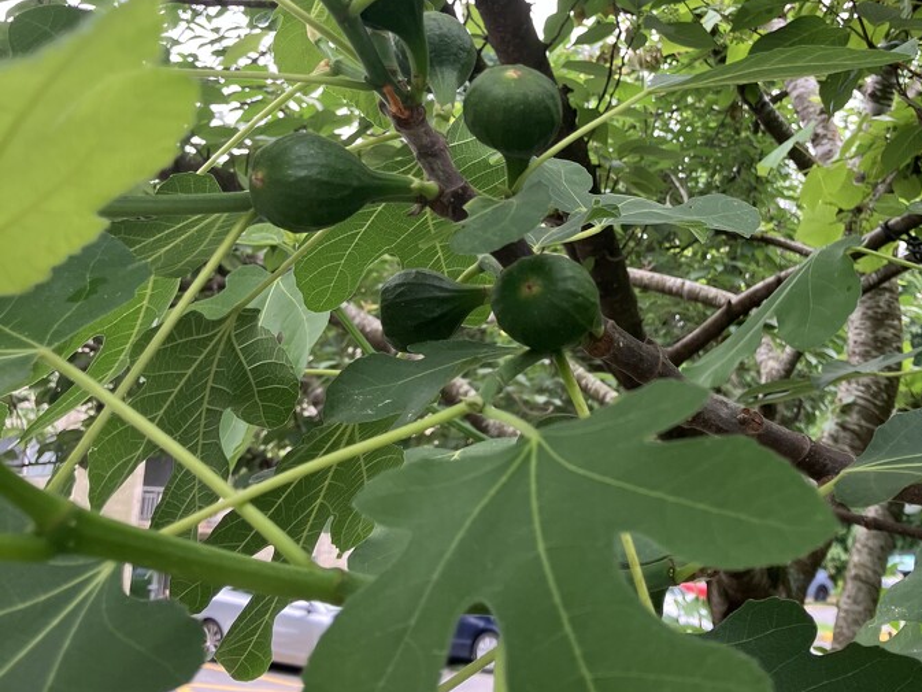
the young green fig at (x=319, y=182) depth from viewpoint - 14.8 in
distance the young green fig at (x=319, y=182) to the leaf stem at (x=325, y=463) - 3.2 in
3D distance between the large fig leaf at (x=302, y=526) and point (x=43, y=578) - 6.8 in
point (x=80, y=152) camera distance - 9.4 in
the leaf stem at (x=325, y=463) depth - 12.9 in
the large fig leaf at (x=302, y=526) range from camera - 19.0 in
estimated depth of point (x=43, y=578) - 12.4 in
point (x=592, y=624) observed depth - 10.8 in
